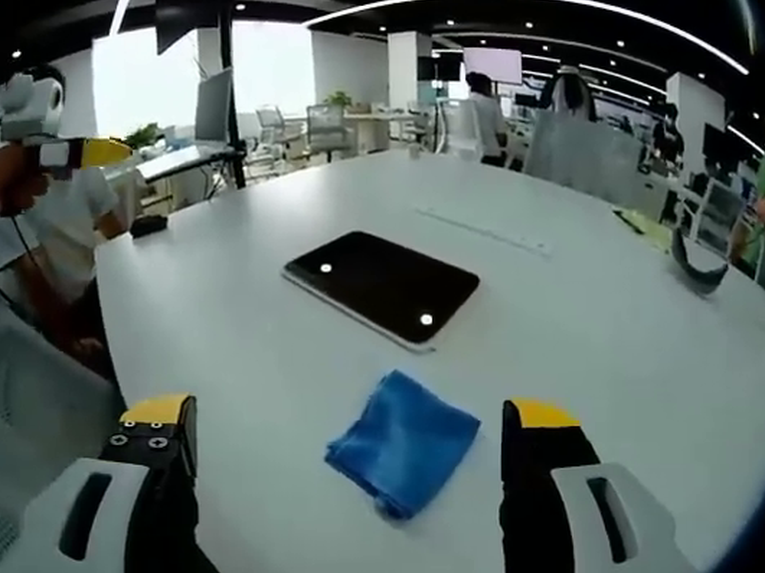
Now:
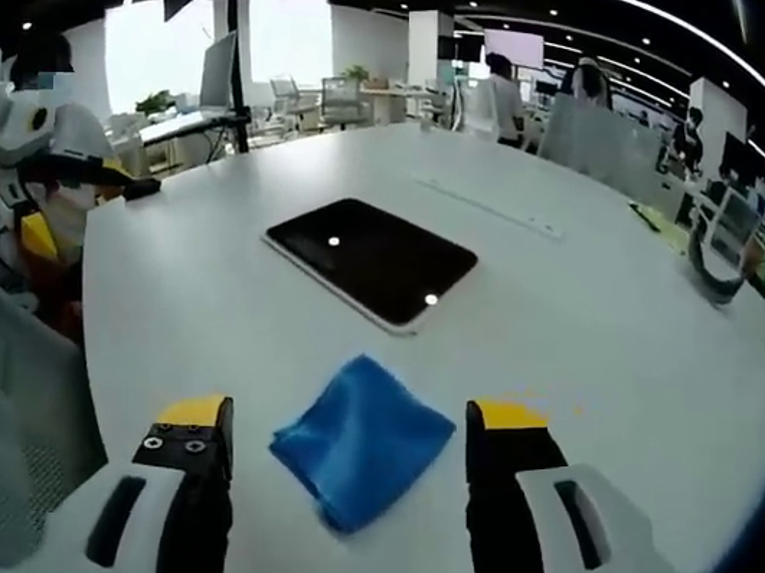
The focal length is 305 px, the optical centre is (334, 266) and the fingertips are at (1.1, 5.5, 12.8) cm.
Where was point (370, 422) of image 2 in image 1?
[413, 429]
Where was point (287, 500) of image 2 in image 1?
[347, 503]
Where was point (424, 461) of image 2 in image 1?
[459, 456]
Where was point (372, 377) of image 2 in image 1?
[409, 390]
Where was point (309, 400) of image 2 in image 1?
[353, 415]
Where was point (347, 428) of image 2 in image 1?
[394, 435]
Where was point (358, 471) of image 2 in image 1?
[408, 470]
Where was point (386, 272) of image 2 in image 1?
[402, 297]
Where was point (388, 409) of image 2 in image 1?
[426, 416]
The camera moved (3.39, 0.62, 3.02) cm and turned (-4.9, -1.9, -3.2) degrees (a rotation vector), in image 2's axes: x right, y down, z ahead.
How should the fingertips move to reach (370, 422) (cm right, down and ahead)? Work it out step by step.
In image 1: (413, 429)
Lens distortion: too large to triangulate
Estimated depth ≈ 17.0 cm
Right of the camera ≈ 2.2 cm
Down from the camera ≈ 9.7 cm
Offset = (right, down, depth) − fingertips = (2.2, 9.7, 17.0) − (1.1, 5.5, 12.8) = (1.1, 4.2, 4.2) cm
Between the fingers? no
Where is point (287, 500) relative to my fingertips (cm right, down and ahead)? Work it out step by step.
In image 1: (347, 503)
Lens distortion: too large to triangulate
Estimated depth ≈ 14.4 cm
Right of the camera ≈ -2.9 cm
Down from the camera ≈ 14.3 cm
Offset = (right, down, depth) − fingertips = (-2.9, 14.3, 14.4) − (1.1, 5.5, 12.8) = (-4.0, 8.8, 1.6) cm
Between the fingers? no
